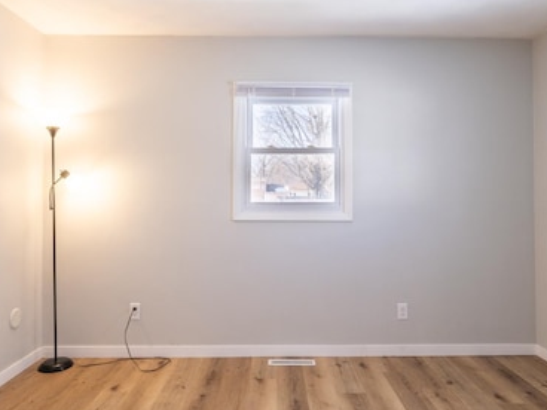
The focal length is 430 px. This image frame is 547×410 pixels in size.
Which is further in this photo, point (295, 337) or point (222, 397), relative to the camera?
point (295, 337)

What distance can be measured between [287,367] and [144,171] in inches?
70.9

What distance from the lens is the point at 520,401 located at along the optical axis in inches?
100

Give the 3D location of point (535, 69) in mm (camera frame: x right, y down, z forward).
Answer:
(2053, -1068, 3238)

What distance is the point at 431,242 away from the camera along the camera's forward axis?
3294mm

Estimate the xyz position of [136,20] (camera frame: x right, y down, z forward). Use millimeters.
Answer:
(-966, -1311, 2981)

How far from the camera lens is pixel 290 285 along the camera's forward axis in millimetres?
3308

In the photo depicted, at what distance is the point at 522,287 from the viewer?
3294 mm

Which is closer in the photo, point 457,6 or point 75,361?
point 457,6

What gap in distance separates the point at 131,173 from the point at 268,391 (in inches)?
73.0

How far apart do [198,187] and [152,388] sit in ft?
4.63

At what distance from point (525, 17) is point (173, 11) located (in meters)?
2.42

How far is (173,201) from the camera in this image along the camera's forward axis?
3299 mm

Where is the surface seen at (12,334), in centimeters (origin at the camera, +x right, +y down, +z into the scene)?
(-178, 88, 300)

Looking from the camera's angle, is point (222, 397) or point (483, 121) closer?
point (222, 397)

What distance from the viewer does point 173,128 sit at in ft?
10.8

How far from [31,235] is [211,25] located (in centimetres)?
203

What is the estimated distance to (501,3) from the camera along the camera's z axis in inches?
105

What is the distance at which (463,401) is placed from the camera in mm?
2562

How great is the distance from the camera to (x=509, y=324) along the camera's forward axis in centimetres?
330

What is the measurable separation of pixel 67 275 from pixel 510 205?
11.4ft
